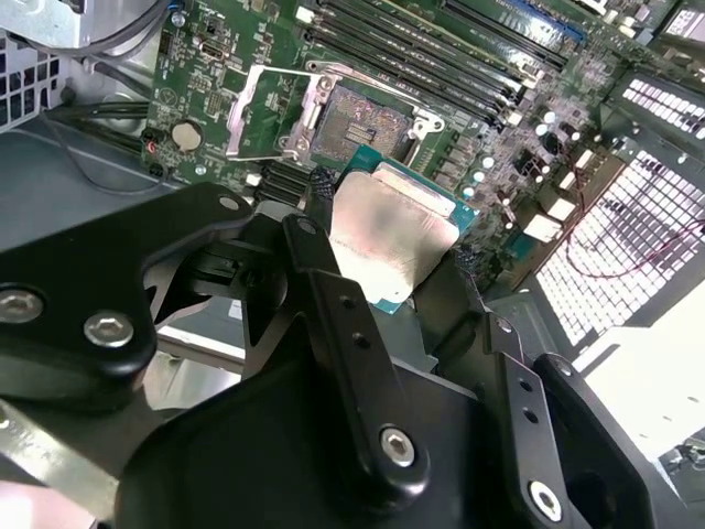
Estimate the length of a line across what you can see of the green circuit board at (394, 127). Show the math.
True span ~ 31.8 cm
Edges: (149, 127), (598, 127)
Span in pixels = 598 - 149 = 449 px
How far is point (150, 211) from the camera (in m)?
0.088
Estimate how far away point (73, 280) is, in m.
0.068
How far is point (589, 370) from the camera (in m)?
0.255
